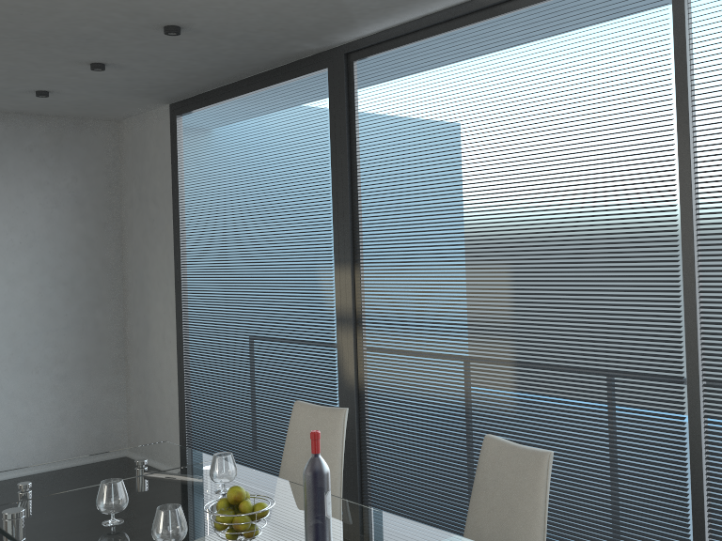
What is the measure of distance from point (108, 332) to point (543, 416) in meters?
4.22

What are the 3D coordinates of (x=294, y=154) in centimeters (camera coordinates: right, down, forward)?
(-39, -68, 488)

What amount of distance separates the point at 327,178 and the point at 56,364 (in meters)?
3.05

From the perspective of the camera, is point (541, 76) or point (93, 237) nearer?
point (541, 76)

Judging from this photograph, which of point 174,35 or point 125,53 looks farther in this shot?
point 125,53

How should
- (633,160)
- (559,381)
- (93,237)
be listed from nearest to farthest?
(633,160) < (559,381) < (93,237)

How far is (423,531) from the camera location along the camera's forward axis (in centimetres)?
249

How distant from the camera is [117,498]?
2658 mm

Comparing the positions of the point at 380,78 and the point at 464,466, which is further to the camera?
the point at 380,78

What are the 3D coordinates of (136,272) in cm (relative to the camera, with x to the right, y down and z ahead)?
(-175, 2, 656)

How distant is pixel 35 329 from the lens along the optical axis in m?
6.34

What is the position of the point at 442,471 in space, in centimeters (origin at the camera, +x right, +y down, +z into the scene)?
(39, 95, 399)

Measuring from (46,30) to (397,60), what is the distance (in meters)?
1.71

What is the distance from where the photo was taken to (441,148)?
3.96 m

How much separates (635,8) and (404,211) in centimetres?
151

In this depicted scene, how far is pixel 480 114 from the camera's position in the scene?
375 centimetres

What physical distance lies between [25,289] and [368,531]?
15.1 ft

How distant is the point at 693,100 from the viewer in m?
2.92

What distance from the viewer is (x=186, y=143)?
5.90 m

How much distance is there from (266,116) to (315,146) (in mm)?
526

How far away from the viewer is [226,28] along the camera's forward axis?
4.10 metres

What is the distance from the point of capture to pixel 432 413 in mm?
4040

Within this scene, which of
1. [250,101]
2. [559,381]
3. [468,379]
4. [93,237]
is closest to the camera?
[559,381]
